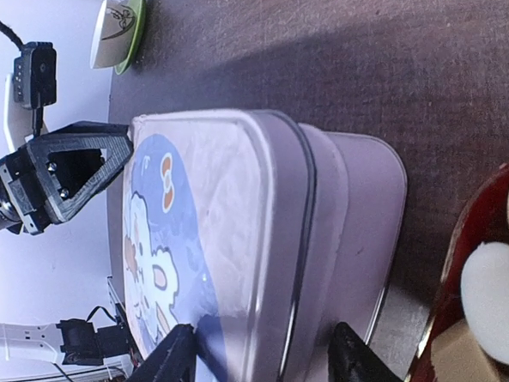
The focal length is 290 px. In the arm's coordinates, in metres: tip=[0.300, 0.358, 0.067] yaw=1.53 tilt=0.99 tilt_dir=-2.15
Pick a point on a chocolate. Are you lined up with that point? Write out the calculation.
Chocolate: at (497, 300)
Spot straight below the gripper: (261, 338)
Gap right in the image ≈ 0.067 m
Gap up in the image ≈ 0.018 m
Image right, in the arm's axes = (cos(yaw), sin(yaw)) = (cos(1.53), sin(1.53)) = (0.041, 0.999)
Image up, in the arm's axes = (-sin(yaw), cos(yaw)) = (-0.999, 0.041)
Move = gap right × image right + gap up × image up = 0.067 × (0.041, 0.999) + 0.018 × (-0.999, 0.041) = (-0.015, 0.068) m
New position = tip + move = (0.300, 0.358) + (-0.015, 0.068) = (0.285, 0.426) m
Distance to move = √((-0.015)² + 0.068²) = 0.070 m
Lined up (within 0.02 m)? 0.070 ≥ 0.02, so no
